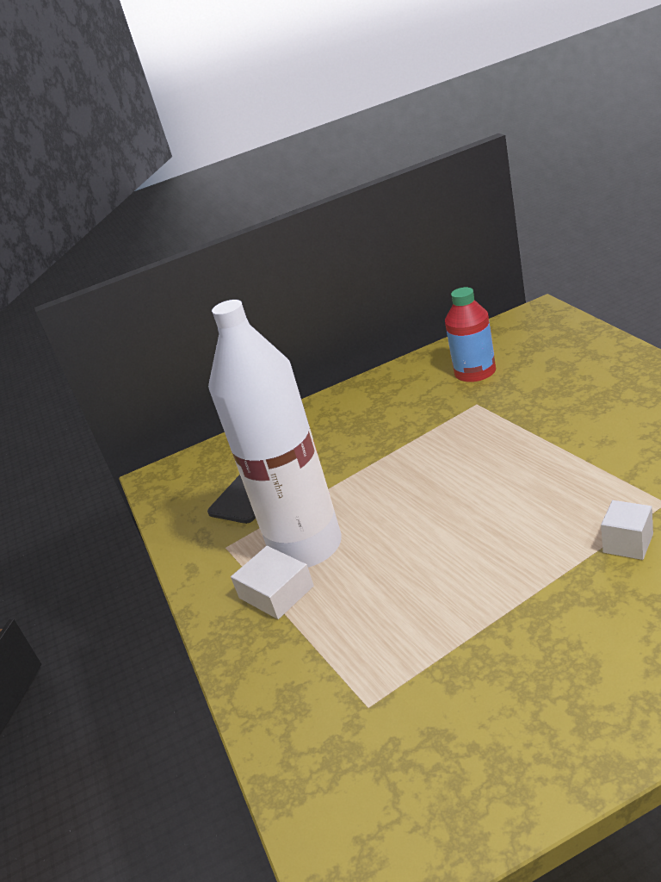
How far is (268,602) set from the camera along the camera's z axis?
0.906 meters

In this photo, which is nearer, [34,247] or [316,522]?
[316,522]

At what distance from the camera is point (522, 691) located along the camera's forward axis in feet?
2.516

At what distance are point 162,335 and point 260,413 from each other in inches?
17.89

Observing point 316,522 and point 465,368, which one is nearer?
point 316,522

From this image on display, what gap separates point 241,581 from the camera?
92.8cm

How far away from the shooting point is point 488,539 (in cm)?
94.1

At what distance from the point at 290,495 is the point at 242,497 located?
0.199 meters

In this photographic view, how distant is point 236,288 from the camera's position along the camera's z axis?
127.3 cm

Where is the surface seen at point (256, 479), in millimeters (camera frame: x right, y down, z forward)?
(-78, 41, 910)

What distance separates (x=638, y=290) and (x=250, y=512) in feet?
6.293

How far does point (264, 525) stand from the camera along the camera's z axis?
955 millimetres

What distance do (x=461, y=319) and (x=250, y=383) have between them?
1.412ft

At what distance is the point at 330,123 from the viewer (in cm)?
525.7

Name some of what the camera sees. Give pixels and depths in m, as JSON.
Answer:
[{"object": "box", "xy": [272, 581], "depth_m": 0.915}]

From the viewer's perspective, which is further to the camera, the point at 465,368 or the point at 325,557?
the point at 465,368

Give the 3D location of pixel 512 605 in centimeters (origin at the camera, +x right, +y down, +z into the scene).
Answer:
(18.1, 16.4, 85.3)

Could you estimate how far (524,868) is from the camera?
0.643m
